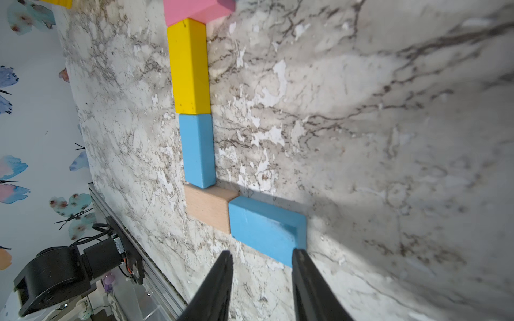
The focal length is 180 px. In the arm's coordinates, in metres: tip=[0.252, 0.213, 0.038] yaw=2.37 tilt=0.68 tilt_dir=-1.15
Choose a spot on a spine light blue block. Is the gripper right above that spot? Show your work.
Spine light blue block: at (266, 226)
Going straight down, the gripper lands at: (280, 240)
Offset right in the picture ≈ -0.010 m
Offset up in the picture ≈ 0.006 m
Picture right, in the arm's axes = (cos(yaw), sin(yaw)) = (cos(2.37), sin(2.37)) = (-0.717, 0.697)
Picture up, in the arm's axes = (-sin(yaw), cos(yaw)) = (-0.697, -0.717)
Move = offset right × picture right + offset up × picture up = -0.010 × (-0.717, 0.697) + 0.006 × (-0.697, -0.717) = (0.003, -0.011) m
Target = tip + move = (0.252, 0.213) + (0.003, -0.011) = (0.255, 0.202) m
Distance to move = √(0.003² + (-0.011)²) = 0.011 m
Lined up (within 0.02 m)? 0.011 < 0.02, so yes
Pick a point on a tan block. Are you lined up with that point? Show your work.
Tan block: at (207, 201)
Going straight down, the gripper lands at: (280, 240)
Offset right in the picture ≈ -0.070 m
Offset up in the picture ≈ 0.005 m
Picture right, in the arm's axes = (cos(yaw), sin(yaw)) = (cos(2.37), sin(2.37)) = (-0.717, 0.697)
Picture up, in the arm's axes = (-sin(yaw), cos(yaw)) = (-0.697, -0.717)
Move = offset right × picture right + offset up × picture up = -0.070 × (-0.717, 0.697) + 0.005 × (-0.697, -0.717) = (0.047, -0.052) m
Target = tip + move = (0.252, 0.213) + (0.047, -0.052) = (0.299, 0.161) m
Distance to move = √(0.047² + (-0.052)²) = 0.070 m
Lined up (within 0.02 m)? 0.070 ≥ 0.02, so no
